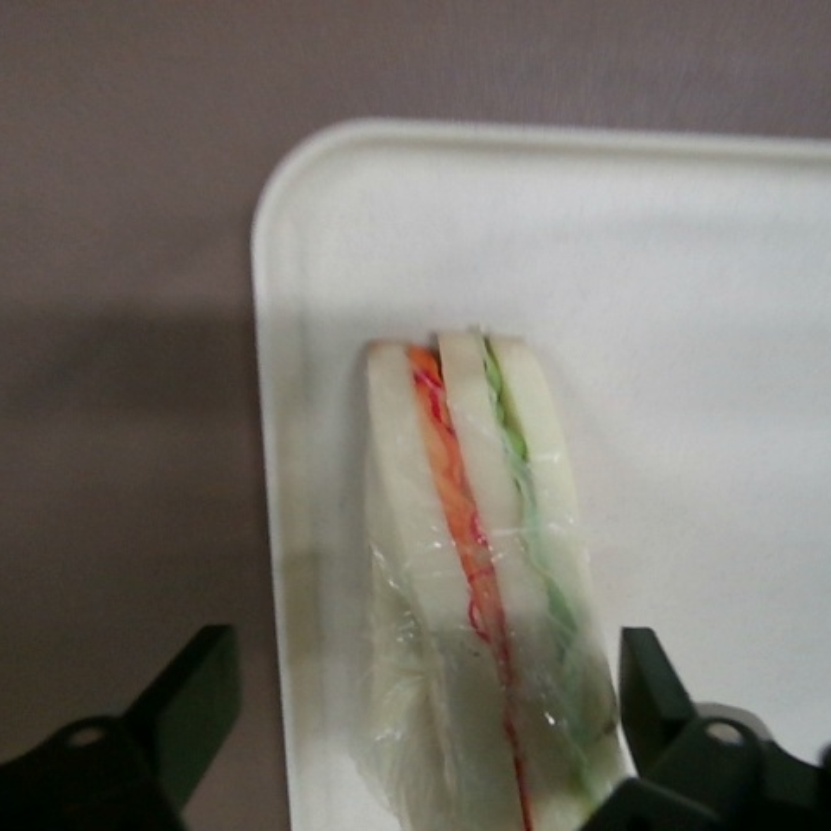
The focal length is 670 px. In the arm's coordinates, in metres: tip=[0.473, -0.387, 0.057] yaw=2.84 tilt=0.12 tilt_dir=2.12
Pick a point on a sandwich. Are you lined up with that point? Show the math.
Sandwich: at (480, 572)
Going straight down, the gripper lands at: (434, 639)
Offset right in the picture ~ 0.011 m
Offset up in the picture ~ 0.020 m
Picture right, in the arm's axes = (cos(yaw), sin(yaw)) = (cos(2.84), sin(2.84)) = (-0.955, 0.297)
Picture up, in the arm's axes = (-sin(yaw), cos(yaw)) = (-0.297, -0.955)
Move = offset right * picture right + offset up * picture up = 0.011 * (-0.955, 0.297) + 0.020 * (-0.297, -0.955) = (-0.016, -0.016) m
Target = tip + move = (0.473, -0.387) + (-0.016, -0.016) = (0.457, -0.403) m
Distance to move = sqrt((-0.016)**2 + (-0.016)**2) = 0.023 m
Lined up (within 0.02 m)? 0.023 >= 0.02, so no
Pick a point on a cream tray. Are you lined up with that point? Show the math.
Cream tray: at (792, 347)
Going straight down, the gripper lands at: (434, 639)
Offset right in the picture ~ 0.115 m
Offset up in the picture ~ 0.062 m
Picture right, in the arm's axes = (cos(yaw), sin(yaw)) = (cos(2.84), sin(2.84)) = (-0.955, 0.297)
Picture up, in the arm's axes = (-sin(yaw), cos(yaw)) = (-0.297, -0.955)
Move = offset right * picture right + offset up * picture up = 0.115 * (-0.955, 0.297) + 0.062 * (-0.297, -0.955) = (-0.128, -0.025) m
Target = tip + move = (0.473, -0.387) + (-0.128, -0.025) = (0.345, -0.412) m
Distance to move = sqrt((-0.128)**2 + (-0.025)**2) = 0.130 m
Lined up (within 0.02 m)? 0.130 >= 0.02, so no
